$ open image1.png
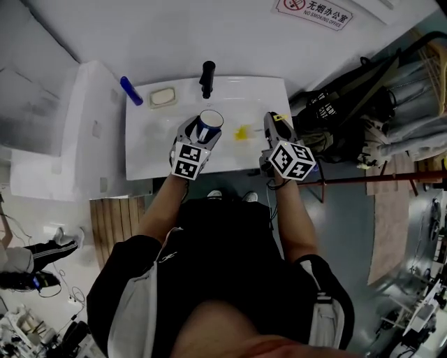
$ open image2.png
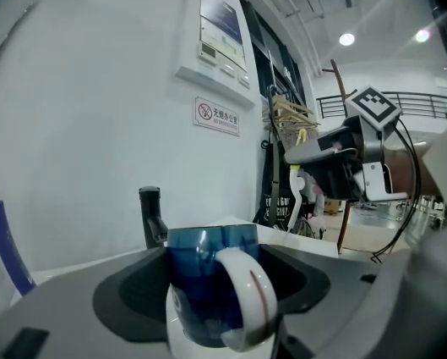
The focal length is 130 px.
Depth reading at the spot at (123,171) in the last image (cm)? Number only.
26.3
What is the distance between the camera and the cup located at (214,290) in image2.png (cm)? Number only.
7.3
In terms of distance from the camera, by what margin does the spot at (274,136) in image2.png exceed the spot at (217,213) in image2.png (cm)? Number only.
14.2
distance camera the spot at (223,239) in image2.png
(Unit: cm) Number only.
8.2
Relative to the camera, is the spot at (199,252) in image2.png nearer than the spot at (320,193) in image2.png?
yes
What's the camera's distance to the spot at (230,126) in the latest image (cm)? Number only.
54.4
